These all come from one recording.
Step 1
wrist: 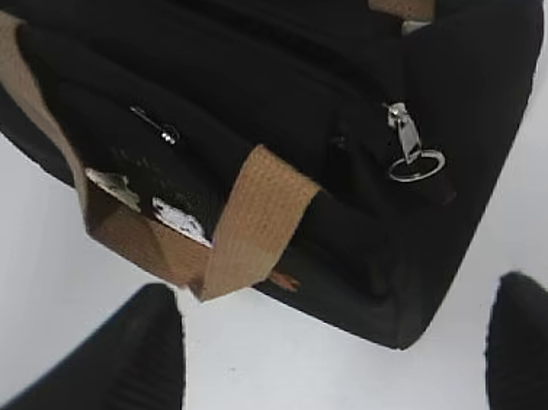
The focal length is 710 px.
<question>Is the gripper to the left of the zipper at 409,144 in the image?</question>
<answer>Yes.</answer>
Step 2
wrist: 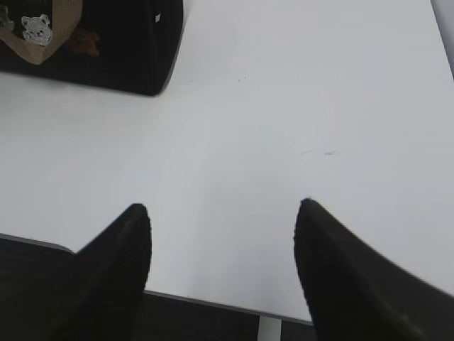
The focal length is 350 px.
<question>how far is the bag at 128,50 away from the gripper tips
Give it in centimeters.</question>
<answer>33.3cm.</answer>
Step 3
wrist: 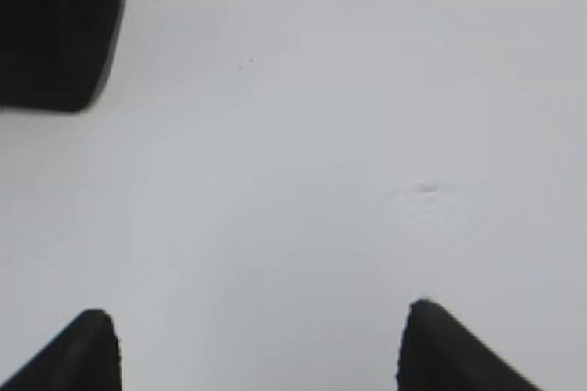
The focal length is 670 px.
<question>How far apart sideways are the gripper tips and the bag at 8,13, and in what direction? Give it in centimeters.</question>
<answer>14.2cm to the left.</answer>
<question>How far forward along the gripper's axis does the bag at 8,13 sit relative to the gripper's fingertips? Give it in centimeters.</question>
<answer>31.3cm.</answer>
